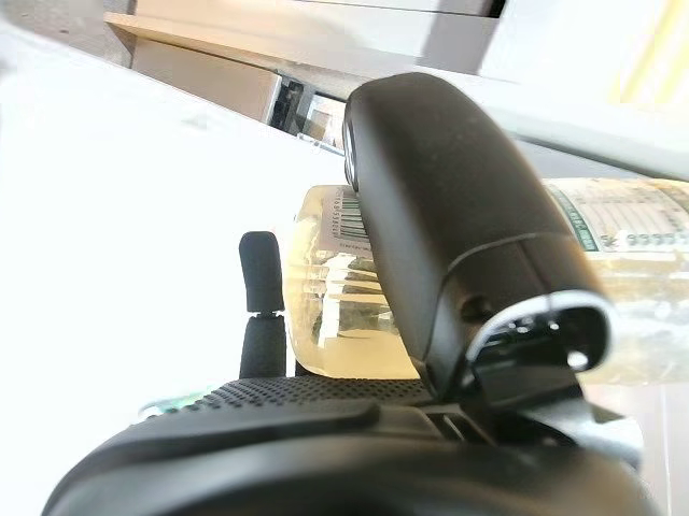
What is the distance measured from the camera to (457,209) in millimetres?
48

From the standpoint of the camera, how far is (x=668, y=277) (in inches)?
2.87

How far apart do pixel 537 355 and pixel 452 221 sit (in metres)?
0.023

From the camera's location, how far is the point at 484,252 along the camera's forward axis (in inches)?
1.78

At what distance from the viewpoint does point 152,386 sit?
42.1 centimetres

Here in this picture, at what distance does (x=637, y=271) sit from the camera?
0.240 ft

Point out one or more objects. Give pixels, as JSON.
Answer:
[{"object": "bottle", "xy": [346, 311]}]

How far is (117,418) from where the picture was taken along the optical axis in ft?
1.336

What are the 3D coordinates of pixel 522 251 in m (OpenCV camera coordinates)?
(0.025, 0.000, 0.045)

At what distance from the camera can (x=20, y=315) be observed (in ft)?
0.917

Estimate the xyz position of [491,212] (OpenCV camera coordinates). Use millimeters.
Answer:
(22, -6, 48)

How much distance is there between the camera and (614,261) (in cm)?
7.3
